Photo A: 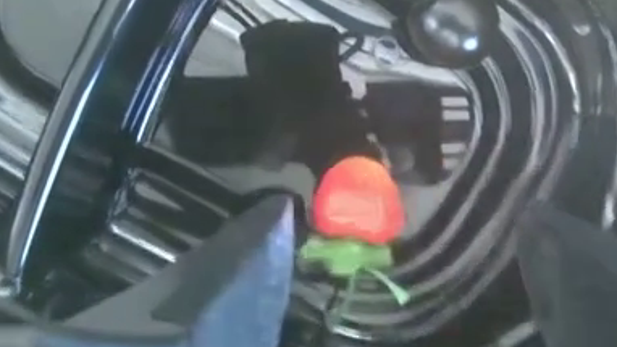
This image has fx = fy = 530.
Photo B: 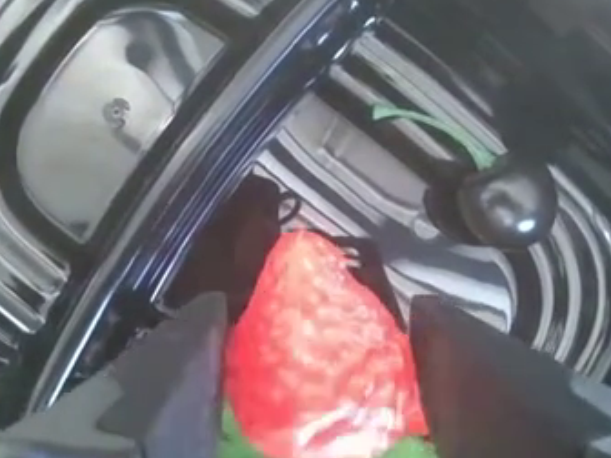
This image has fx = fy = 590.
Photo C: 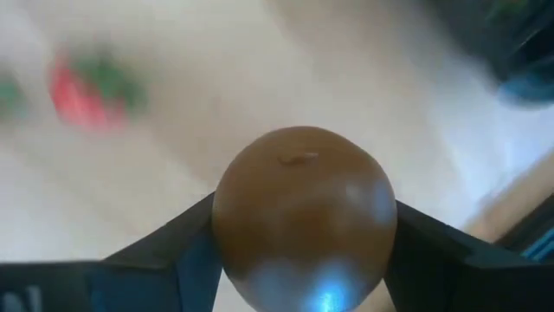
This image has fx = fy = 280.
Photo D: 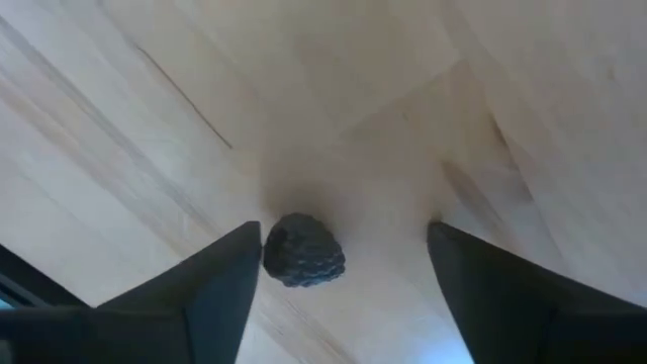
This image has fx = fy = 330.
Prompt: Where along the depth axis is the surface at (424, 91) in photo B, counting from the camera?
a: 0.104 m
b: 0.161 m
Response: b: 0.161 m

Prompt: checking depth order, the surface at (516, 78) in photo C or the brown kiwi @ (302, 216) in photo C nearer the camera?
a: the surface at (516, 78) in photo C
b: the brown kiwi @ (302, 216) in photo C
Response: b: the brown kiwi @ (302, 216) in photo C

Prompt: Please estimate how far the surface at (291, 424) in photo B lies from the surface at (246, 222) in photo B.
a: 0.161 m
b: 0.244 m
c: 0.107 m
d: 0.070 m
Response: d: 0.070 m

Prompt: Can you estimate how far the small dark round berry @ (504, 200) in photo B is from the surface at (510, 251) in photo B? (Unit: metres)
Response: 0.017 m.

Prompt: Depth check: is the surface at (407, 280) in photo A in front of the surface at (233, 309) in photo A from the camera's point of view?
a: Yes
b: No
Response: b: No

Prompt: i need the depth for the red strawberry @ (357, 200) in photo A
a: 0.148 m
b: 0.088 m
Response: a: 0.148 m

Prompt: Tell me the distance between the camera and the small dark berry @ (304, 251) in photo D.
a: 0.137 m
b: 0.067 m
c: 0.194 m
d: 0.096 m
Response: d: 0.096 m

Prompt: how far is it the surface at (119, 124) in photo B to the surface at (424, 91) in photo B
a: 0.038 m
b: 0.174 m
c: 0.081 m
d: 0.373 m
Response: c: 0.081 m

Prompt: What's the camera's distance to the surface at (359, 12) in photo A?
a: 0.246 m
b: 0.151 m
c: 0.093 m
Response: b: 0.151 m

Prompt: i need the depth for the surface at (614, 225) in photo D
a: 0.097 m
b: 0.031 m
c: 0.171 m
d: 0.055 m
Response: a: 0.097 m

